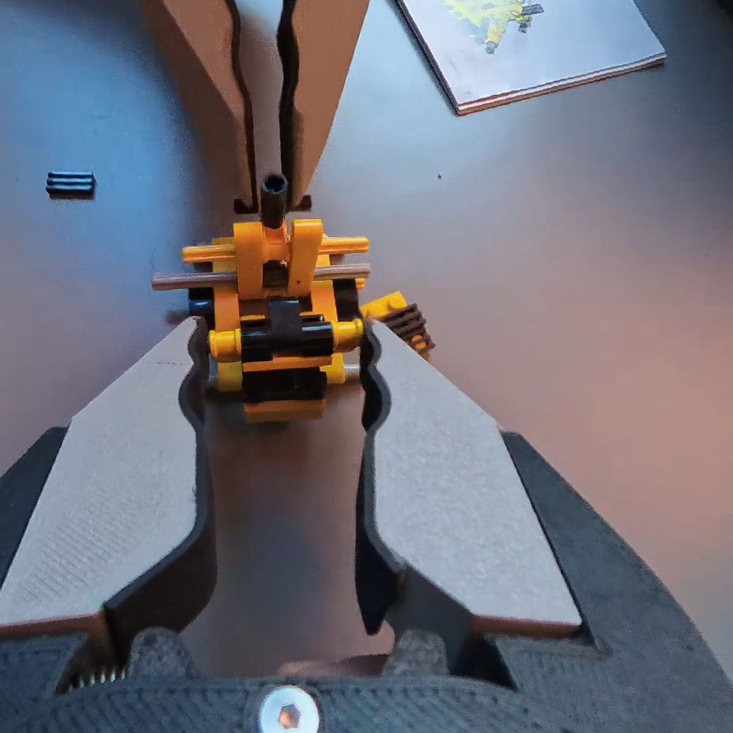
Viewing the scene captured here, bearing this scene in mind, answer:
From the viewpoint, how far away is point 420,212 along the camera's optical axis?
198 millimetres

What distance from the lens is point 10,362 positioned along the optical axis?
0.148 m

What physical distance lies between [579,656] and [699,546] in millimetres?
138

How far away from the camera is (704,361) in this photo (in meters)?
0.201

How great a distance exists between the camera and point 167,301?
0.166 metres

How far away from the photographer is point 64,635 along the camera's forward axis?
0.056 meters

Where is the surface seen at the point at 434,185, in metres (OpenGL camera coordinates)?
(0.022, 0.070, -0.203)

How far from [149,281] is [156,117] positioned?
0.238ft

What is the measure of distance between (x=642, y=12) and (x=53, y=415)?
303 millimetres

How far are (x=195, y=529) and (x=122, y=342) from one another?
0.362 ft

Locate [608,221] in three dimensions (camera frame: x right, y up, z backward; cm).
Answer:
(8.8, 5.6, -21.3)

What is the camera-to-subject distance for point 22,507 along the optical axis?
69mm

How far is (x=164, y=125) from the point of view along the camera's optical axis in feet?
0.617

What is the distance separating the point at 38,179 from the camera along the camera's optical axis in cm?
17.0

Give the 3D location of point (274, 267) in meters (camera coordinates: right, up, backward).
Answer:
(-0.031, 0.031, -0.153)

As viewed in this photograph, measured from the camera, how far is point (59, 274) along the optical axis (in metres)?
0.160
